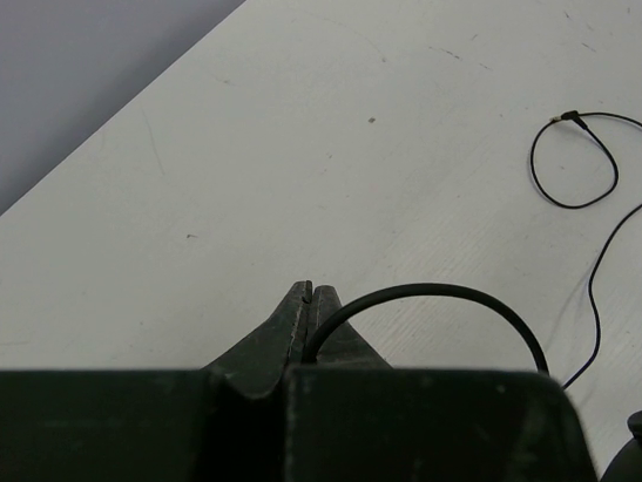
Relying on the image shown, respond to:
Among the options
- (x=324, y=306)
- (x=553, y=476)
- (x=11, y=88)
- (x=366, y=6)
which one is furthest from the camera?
(x=366, y=6)

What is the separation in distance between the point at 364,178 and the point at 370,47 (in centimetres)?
15.4

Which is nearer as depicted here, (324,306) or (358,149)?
(324,306)

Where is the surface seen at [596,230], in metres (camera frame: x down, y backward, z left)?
(-0.009, -0.389, -0.238)

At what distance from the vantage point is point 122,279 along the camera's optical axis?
0.427 meters

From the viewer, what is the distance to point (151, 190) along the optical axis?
0.455 meters

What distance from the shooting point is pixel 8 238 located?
1.497 ft

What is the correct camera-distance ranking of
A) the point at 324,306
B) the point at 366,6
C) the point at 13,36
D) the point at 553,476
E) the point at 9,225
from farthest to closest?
the point at 366,6, the point at 9,225, the point at 13,36, the point at 324,306, the point at 553,476

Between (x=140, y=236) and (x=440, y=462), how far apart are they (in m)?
0.448

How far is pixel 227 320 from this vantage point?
1.319 ft

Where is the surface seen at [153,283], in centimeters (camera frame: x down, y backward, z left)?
(3.9, -42.2, 15.3)

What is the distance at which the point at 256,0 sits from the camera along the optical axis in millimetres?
523

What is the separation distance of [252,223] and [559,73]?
1.093 feet

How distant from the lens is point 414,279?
0.395 metres

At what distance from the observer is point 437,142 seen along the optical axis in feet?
1.430

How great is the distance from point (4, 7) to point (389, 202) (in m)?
0.349

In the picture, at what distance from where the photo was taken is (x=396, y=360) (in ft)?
1.225

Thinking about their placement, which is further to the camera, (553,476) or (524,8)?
(524,8)

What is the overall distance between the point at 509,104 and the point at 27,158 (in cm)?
48.1

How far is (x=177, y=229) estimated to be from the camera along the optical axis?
17.23 inches

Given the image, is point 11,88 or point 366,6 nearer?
point 11,88

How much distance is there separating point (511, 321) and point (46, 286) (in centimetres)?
41.7

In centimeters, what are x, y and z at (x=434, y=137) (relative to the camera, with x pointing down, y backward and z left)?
(-9.9, -43.8, -10.9)
